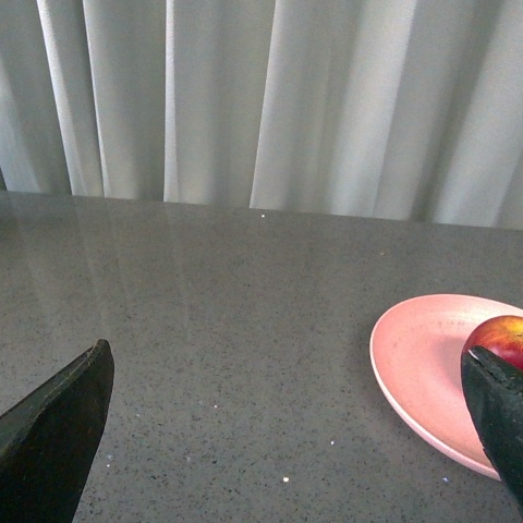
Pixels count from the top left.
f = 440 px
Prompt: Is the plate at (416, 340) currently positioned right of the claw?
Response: Yes.

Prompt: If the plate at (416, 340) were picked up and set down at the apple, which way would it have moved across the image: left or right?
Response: Right.

